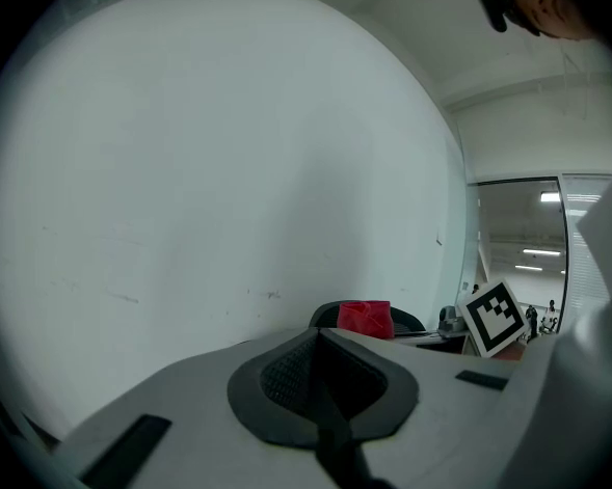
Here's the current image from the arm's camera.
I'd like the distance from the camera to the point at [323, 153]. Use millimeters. It's 359 mm away.
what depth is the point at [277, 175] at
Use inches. It's roughly 12.3 in from the lens.
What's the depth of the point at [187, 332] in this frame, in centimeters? Maybe 23.0 cm.
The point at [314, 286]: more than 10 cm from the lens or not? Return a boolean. true
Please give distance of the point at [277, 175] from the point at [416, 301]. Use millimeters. My estimate is 707 mm.
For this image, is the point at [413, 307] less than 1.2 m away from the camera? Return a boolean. true
